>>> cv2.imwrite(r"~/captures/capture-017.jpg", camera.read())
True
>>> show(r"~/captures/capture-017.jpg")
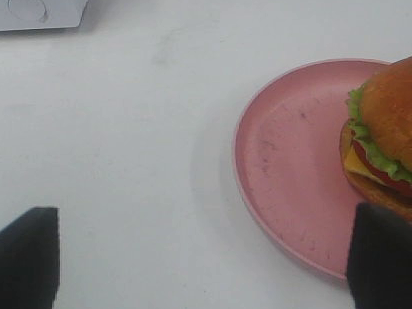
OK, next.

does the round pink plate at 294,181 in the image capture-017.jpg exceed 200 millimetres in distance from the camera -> yes
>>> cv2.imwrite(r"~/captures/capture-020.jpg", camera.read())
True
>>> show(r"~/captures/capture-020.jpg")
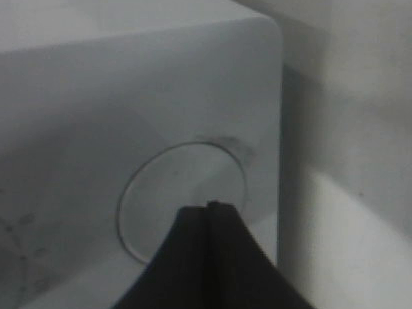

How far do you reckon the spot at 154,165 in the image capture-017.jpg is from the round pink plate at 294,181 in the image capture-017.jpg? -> 118 millimetres
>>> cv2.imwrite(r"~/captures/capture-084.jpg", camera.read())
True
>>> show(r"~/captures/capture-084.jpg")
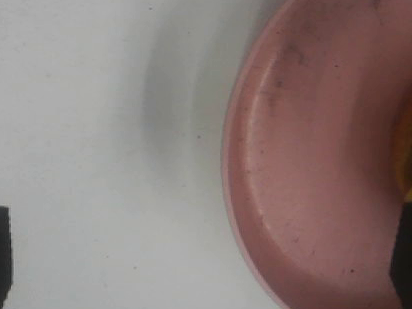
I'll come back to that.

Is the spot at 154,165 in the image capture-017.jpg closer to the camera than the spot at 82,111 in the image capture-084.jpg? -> no
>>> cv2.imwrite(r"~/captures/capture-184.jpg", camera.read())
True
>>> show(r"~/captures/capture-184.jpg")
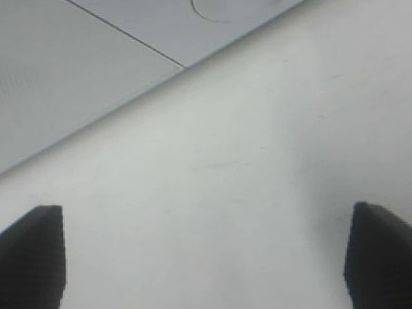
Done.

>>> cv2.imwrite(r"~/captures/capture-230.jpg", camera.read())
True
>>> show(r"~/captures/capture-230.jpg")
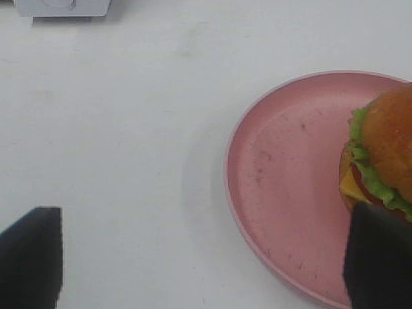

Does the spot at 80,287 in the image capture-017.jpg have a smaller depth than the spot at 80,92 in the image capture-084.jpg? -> no
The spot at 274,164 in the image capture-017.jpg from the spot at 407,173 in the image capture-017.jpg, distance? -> 114 millimetres
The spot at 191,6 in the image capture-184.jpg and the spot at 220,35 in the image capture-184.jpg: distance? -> 26 millimetres
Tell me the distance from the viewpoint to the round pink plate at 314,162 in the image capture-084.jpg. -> 253 millimetres
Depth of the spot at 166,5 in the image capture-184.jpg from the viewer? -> 197 millimetres
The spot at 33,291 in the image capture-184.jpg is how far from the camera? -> 103 millimetres
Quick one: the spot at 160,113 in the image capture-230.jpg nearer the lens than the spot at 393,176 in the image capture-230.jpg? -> no
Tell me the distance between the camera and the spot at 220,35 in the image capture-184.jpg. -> 223 millimetres
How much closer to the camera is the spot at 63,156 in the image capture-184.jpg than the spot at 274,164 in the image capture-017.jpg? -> 103 millimetres
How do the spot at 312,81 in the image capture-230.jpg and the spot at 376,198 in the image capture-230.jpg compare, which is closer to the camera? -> the spot at 376,198 in the image capture-230.jpg
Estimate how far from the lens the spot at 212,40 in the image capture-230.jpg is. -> 510 millimetres
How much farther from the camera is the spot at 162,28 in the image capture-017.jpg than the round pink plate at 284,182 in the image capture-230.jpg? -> 125 millimetres
